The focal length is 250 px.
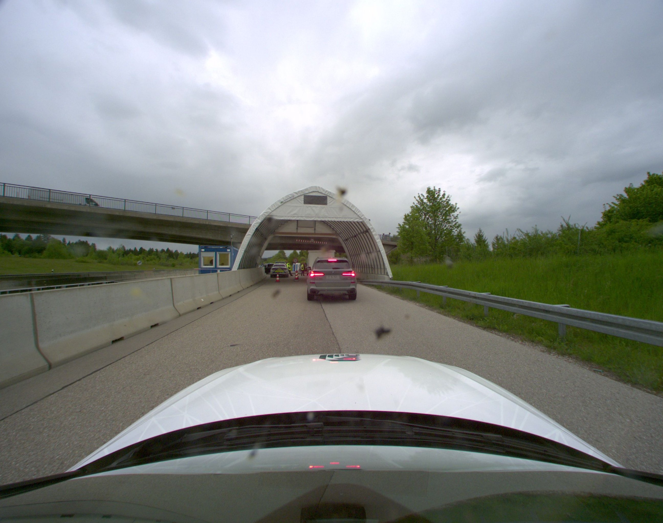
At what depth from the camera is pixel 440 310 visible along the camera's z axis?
7809 millimetres

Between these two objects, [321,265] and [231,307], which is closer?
[231,307]

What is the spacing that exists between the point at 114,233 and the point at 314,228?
24.5 m

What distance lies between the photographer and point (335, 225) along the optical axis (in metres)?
25.6

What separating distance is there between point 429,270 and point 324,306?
31.8 ft

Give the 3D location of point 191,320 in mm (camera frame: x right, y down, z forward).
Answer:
(-3941, 1627, 6770)

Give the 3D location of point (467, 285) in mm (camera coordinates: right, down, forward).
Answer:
(5220, 1015, 9881)

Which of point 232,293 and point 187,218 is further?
point 187,218

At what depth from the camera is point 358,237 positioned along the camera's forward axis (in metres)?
21.8

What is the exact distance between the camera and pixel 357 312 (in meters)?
7.50

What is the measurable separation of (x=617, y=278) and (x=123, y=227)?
3597cm

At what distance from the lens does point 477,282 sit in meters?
9.87

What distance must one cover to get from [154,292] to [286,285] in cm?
1036

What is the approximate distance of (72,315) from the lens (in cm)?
426

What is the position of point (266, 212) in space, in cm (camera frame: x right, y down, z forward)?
(-457, -311, 1624)

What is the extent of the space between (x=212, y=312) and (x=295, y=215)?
9.96 m

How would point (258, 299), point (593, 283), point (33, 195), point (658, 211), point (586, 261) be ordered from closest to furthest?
point (593, 283) → point (586, 261) → point (258, 299) → point (658, 211) → point (33, 195)

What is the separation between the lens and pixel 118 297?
17.3 ft

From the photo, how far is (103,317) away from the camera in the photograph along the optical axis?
16.0 feet

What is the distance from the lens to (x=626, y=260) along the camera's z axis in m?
6.76

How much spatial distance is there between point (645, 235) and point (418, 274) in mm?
8890

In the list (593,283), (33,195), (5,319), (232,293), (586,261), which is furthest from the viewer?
(33,195)

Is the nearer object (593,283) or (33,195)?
(593,283)
